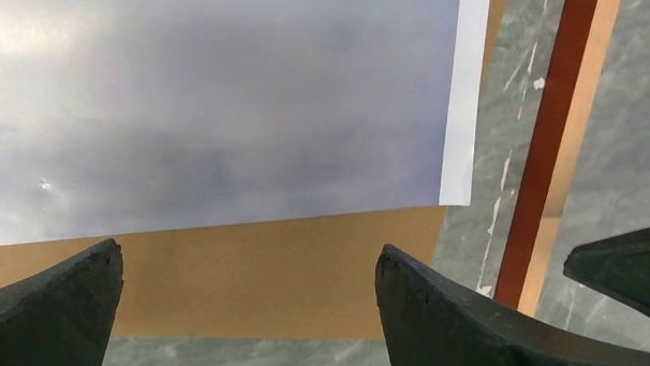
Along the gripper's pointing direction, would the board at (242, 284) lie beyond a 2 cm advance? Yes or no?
Yes
